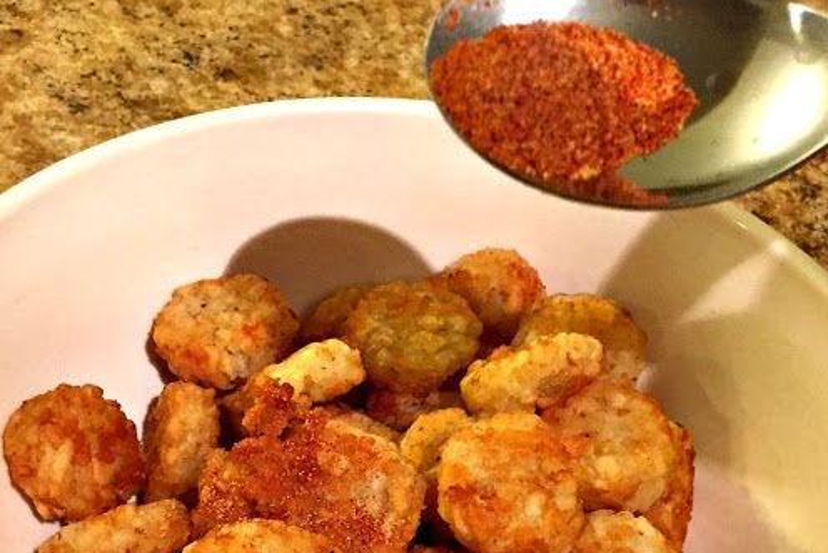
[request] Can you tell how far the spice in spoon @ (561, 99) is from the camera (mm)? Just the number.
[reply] 236
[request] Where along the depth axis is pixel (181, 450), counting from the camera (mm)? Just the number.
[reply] 246
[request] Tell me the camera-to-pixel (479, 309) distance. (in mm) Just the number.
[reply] 267
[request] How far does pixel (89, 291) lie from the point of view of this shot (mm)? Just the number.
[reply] 251
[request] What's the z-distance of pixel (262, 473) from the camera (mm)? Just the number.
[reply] 236
